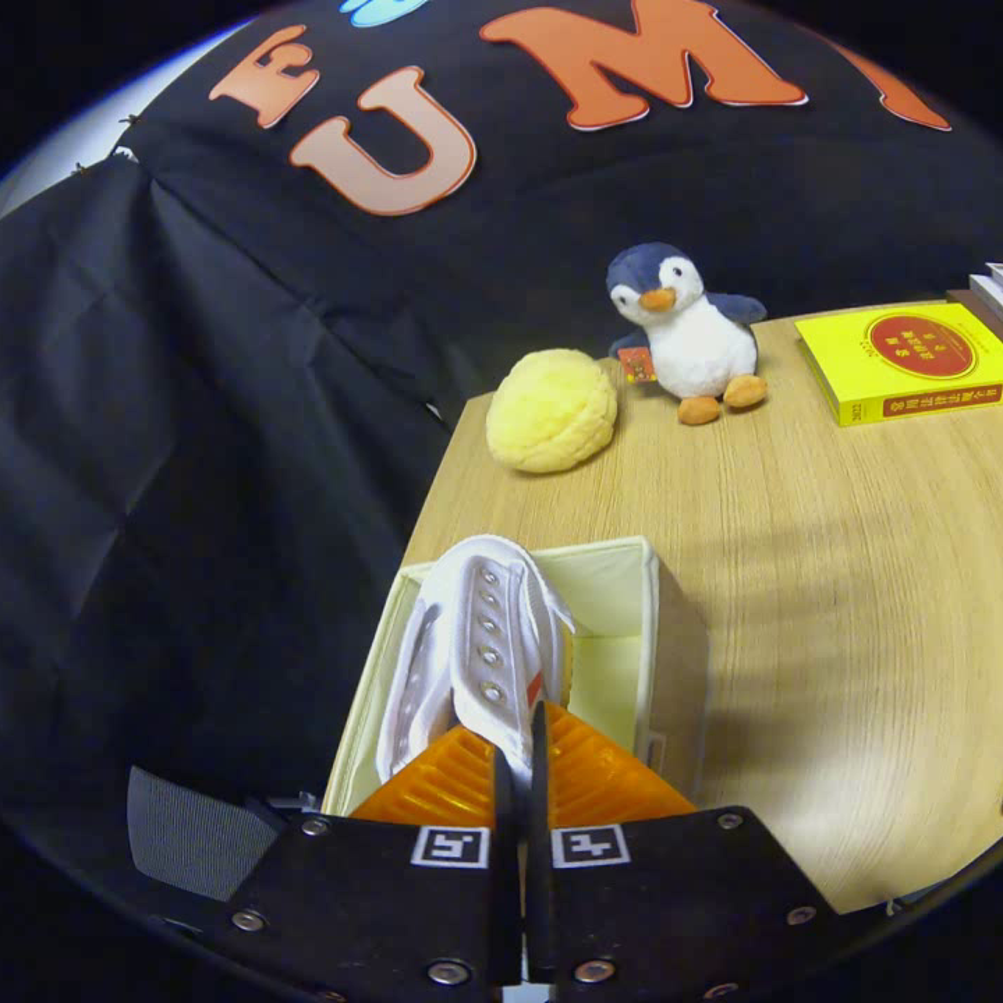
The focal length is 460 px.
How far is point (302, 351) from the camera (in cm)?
82.8
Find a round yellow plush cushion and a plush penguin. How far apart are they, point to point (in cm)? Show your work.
Round yellow plush cushion: pixel (550, 420), depth ≈ 47.4 cm
Plush penguin: pixel (693, 322), depth ≈ 40.9 cm
Difference in the image plane ≈ 18.5 cm
Depth difference = 47.4 - 40.9 = 6.5 cm
Straight-line distance = sqrt(difference in the image plane^2 + depth difference^2) = sqrt(18.5^2 + 6.5^2) = 19.6 cm
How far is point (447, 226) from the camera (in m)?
0.621
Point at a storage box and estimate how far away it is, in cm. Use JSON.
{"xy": [667, 698], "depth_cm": 20.1}
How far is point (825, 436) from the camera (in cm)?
37.8
